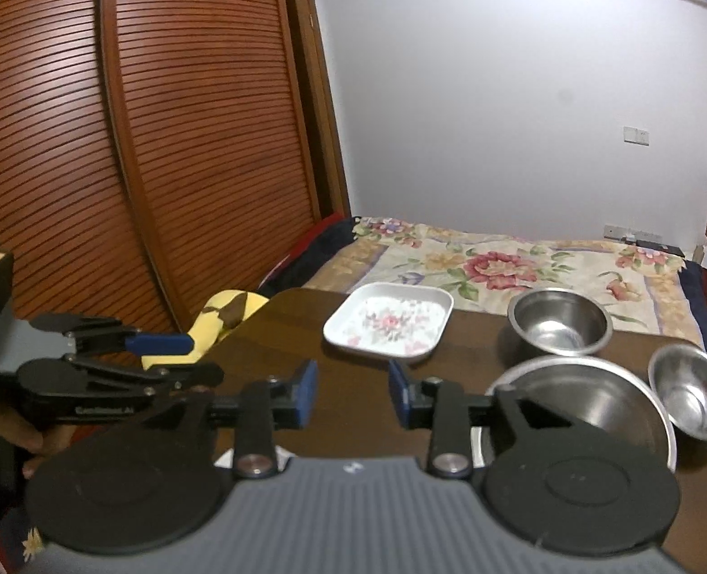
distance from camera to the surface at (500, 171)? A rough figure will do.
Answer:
6ft
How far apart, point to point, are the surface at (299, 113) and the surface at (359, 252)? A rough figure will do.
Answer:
2ft
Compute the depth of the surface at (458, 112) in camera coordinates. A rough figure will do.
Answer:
6ft
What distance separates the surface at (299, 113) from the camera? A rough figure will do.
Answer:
4ft
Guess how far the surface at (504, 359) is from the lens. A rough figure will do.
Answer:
1ft
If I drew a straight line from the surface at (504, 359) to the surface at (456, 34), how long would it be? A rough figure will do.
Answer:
6ft
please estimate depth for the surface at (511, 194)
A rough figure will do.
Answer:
6ft
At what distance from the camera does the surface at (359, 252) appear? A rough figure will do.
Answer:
4ft
